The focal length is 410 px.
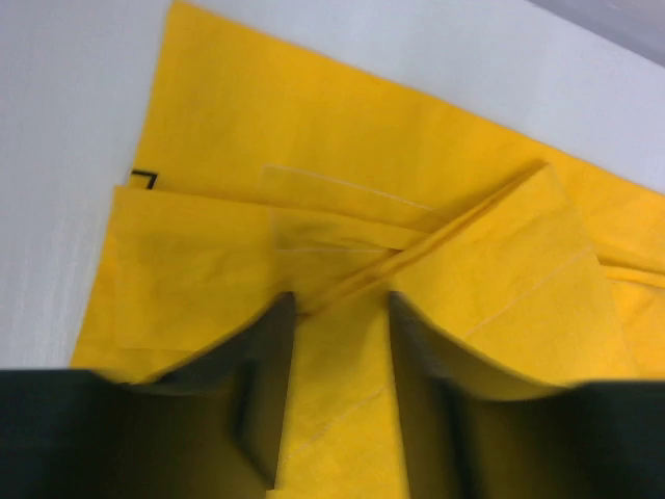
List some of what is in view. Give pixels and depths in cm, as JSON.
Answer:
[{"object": "cloth", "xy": [312, 135], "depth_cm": 13.3}]

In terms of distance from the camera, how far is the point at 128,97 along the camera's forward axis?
0.410ft

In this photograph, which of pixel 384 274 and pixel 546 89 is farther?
pixel 546 89

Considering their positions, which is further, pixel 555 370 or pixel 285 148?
pixel 555 370

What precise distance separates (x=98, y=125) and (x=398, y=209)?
0.329 feet

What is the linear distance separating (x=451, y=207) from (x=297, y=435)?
0.322ft

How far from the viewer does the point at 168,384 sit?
0.069 m

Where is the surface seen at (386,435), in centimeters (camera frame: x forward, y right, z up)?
(14.9, 1.8, -6.8)

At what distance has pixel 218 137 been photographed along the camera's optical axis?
0.412ft

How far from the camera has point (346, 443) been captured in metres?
0.145

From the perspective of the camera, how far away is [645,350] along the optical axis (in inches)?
7.29

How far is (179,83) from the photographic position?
12.1 centimetres

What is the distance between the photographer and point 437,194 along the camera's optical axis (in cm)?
14.7

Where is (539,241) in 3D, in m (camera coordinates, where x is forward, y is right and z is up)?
(0.160, 0.080, 0.003)

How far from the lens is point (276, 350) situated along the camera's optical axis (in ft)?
0.345

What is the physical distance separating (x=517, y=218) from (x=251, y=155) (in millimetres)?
101

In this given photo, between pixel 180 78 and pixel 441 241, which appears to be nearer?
pixel 180 78

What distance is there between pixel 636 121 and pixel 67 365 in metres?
0.244
